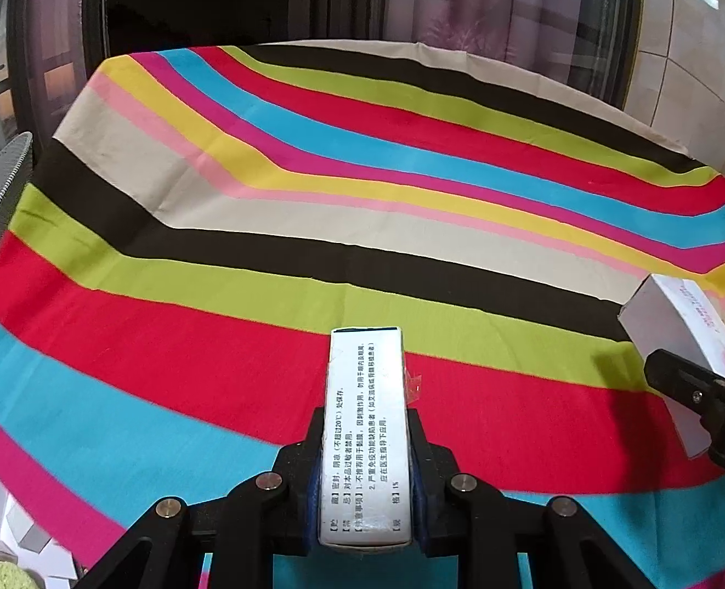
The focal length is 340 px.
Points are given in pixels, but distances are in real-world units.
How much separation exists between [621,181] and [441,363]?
0.45m

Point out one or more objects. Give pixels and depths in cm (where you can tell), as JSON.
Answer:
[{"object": "green sponge", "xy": [11, 587]}, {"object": "narrow white medicine box", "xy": [366, 431], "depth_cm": 9.1}, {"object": "striped tablecloth", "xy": [313, 223], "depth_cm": 26.4}]

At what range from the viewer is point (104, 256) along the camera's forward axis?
21.7cm

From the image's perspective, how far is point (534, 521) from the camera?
0.06 metres

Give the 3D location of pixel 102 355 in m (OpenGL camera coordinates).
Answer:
(-0.156, -0.032, -0.157)

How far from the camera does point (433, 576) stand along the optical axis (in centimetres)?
9.1

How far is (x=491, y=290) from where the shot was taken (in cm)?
21.4

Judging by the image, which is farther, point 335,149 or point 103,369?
point 335,149

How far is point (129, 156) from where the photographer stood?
232 millimetres

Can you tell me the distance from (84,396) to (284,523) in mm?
155

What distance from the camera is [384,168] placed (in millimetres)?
365

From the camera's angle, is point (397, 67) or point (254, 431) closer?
point (254, 431)

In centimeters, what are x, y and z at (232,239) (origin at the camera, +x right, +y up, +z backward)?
(-9.8, 4.3, -24.3)

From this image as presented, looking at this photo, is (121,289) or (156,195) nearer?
(121,289)

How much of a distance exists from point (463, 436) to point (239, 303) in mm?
144

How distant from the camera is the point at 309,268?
21.9 centimetres

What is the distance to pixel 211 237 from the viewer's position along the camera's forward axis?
24.5cm

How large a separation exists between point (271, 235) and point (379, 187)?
12.7 cm
